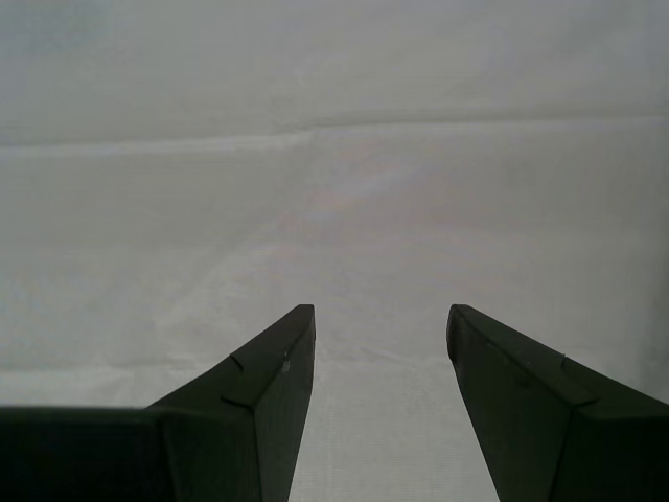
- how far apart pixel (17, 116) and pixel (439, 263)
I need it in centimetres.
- 36.2 cm.
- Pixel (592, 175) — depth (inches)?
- 11.5 in.
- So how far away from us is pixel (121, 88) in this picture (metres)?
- 0.335 m.
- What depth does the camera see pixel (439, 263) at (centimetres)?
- 28.9 cm.
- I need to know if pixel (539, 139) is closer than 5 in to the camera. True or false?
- False.
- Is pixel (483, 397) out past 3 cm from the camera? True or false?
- True.
